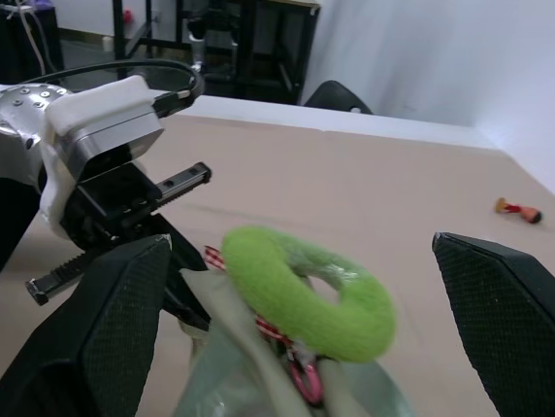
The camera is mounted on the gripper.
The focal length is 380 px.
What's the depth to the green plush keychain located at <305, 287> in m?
around 0.150m
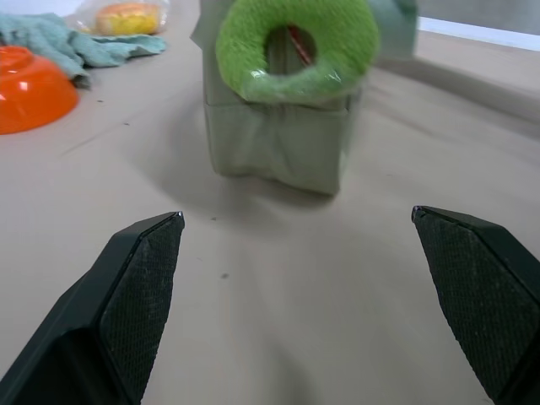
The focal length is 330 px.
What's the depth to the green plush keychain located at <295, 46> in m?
around 0.171m
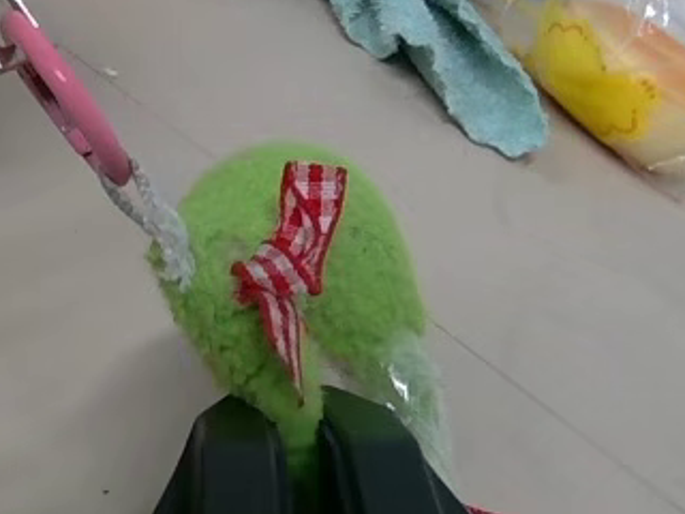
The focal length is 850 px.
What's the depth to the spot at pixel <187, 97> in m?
around 0.258m
